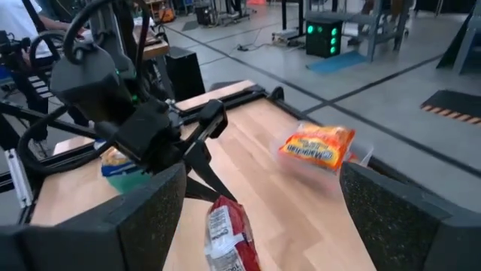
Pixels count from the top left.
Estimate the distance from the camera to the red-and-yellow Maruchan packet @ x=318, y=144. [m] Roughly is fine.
0.49 metres
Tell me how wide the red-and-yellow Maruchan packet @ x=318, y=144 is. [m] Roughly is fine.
0.11 metres
